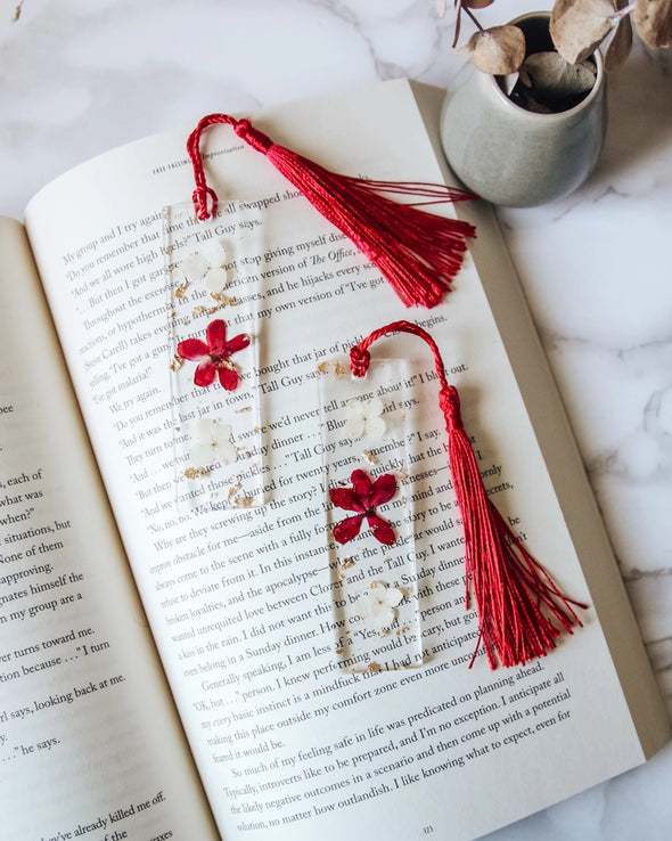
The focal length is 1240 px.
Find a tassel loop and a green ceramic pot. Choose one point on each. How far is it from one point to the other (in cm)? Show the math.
Tassel loop: pixel (490, 544), depth ≈ 38.2 cm
Green ceramic pot: pixel (521, 135), depth ≈ 36.9 cm
Gap across the image ≈ 12.3 cm
Depth gap = 38.2 − 36.9 = 1.3 cm
Distance = √(gap across the image² + depth gap²) = √(12.3² + 1.3²) = 12.4 cm
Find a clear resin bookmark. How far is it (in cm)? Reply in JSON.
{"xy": [371, 513], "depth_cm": 38.8}
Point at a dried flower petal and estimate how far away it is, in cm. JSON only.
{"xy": [558, 75], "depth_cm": 37.2}
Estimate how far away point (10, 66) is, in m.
0.43
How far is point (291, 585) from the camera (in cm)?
38.9
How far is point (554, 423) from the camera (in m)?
0.40
